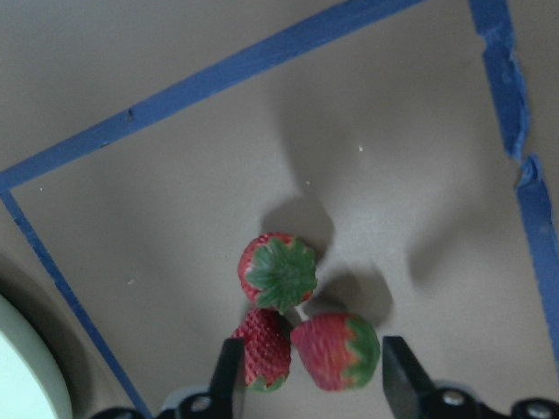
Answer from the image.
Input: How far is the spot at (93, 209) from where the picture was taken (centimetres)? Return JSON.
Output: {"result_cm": 20.6}
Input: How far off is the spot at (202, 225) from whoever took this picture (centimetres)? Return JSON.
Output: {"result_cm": 19.0}
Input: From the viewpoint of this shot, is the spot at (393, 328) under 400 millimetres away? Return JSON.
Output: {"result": true}
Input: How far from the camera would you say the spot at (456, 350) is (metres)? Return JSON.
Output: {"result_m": 0.174}
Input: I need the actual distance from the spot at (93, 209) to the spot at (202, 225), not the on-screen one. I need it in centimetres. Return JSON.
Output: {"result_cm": 5.9}
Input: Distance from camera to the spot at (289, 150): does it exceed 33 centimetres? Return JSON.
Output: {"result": false}
